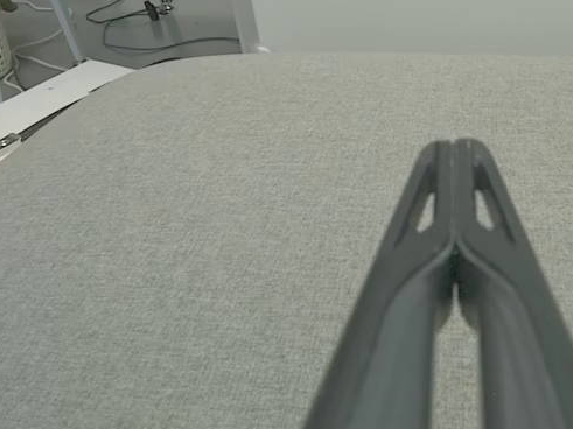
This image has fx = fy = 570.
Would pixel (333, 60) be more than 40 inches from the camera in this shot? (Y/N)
N.
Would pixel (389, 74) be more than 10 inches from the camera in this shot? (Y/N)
Y.
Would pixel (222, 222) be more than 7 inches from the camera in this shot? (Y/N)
Y.
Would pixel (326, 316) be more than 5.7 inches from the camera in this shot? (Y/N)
Y.
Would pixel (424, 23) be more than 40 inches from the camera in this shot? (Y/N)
N.
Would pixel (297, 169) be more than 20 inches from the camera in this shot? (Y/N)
N.
